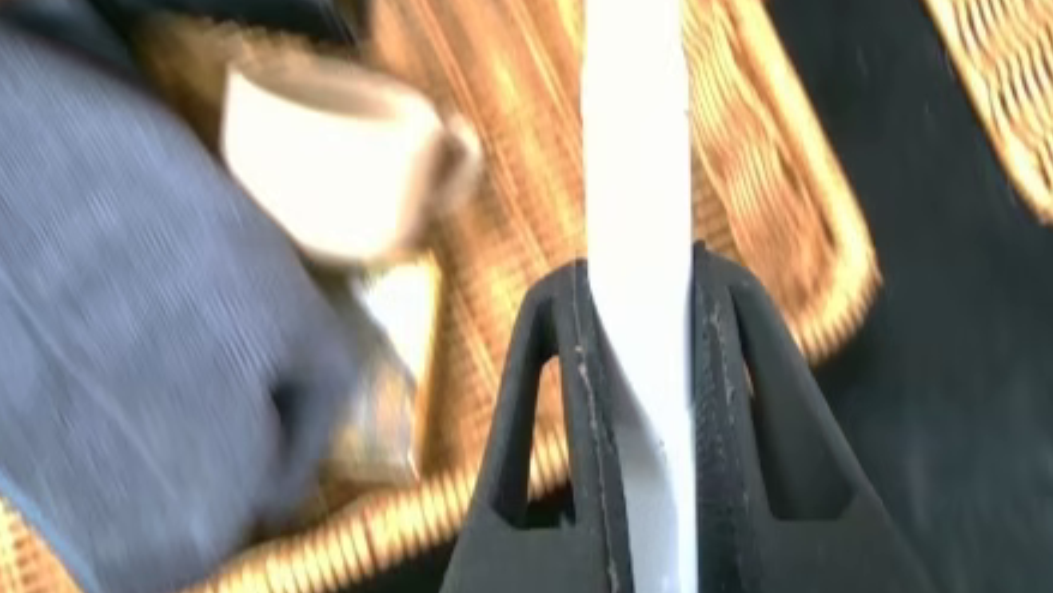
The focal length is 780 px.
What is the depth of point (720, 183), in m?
0.244
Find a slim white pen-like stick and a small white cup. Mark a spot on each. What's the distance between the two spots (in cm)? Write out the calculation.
Slim white pen-like stick: at (632, 169), depth ≈ 10.9 cm
Small white cup: at (339, 154), depth ≈ 20.2 cm
Difference in the image plane ≈ 7.2 cm
Depth difference = 20.2 − 10.9 = 9.3 cm
Total distance = √(difference in the image plane² + depth difference²) = √(7.2² + 9.3²) = 11.8 cm
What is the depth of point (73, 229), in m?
0.178
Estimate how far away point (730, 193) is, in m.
0.241
